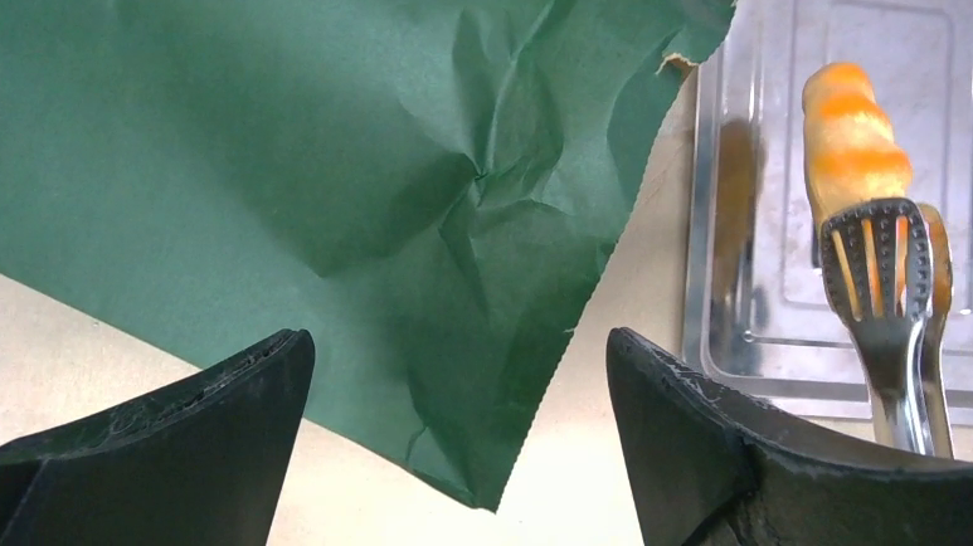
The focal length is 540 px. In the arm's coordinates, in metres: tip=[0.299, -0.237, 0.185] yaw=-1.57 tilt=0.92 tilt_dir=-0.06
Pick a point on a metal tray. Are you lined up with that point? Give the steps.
Metal tray: at (898, 8)
Going straight down, the gripper lands at: (454, 330)
Offset right in the picture: about 0.290 m
Offset up in the picture: about 0.198 m
Picture right, in the arm's axes = (cos(yaw), sin(yaw)) = (cos(-1.57), sin(-1.57)) = (0.001, -1.000)
Picture up, in the arm's axes = (-sin(yaw), cos(yaw)) = (1.000, 0.001)
Move = offset right * picture right + offset up * picture up = 0.290 * (0.001, -1.000) + 0.198 * (1.000, 0.001) = (0.198, -0.290) m
Goal = tip + move = (0.299, -0.237) + (0.198, -0.290) = (0.497, -0.527) m
Length of the move = sqrt(0.198^2 + (-0.290)^2) = 0.351 m
Lined up (within 0.02 m)? 0.351 >= 0.02, so no
